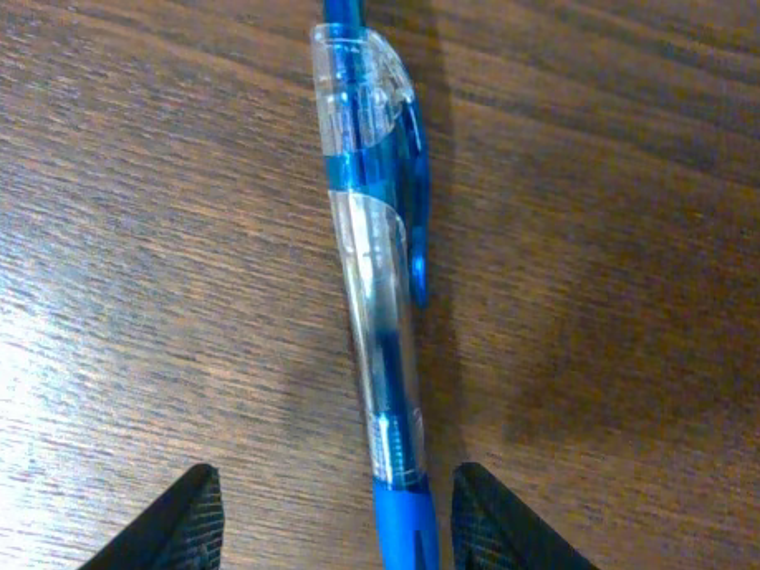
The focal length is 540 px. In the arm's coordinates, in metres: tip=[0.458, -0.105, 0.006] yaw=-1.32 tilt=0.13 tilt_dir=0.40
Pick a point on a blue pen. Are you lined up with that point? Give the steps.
Blue pen: at (373, 146)
Where the gripper would land: (340, 437)
Gap right in the picture ≈ 0.004 m
Gap up in the picture ≈ 0.058 m
Picture right, in the arm's axes = (cos(yaw), sin(yaw)) = (cos(-1.32), sin(-1.32)) = (0.248, -0.969)
Picture up, in the arm's axes = (-sin(yaw), cos(yaw)) = (0.969, 0.248)
Move = gap right × picture right + gap up × picture up = 0.004 × (0.248, -0.969) + 0.058 × (0.969, 0.248) = (0.057, 0.011) m
Goal = tip + move = (0.458, -0.105) + (0.057, 0.011) = (0.515, -0.094) m
Distance to move = √(0.057² + 0.011²) = 0.058 m
Lined up (within 0.02 m)? 0.058 ≥ 0.02, so no
